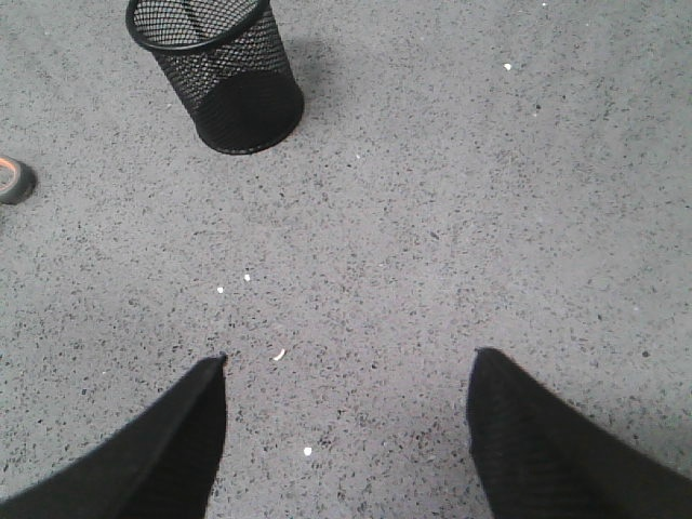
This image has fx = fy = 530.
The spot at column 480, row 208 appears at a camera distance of 0.33m.
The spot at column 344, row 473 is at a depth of 0.26m.
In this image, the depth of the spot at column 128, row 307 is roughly 0.33m.
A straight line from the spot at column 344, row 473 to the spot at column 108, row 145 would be 0.29m long.
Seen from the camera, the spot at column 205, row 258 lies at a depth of 0.34m.
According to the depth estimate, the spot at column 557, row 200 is 0.32m from the camera.
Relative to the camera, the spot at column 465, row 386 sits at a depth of 0.28m.
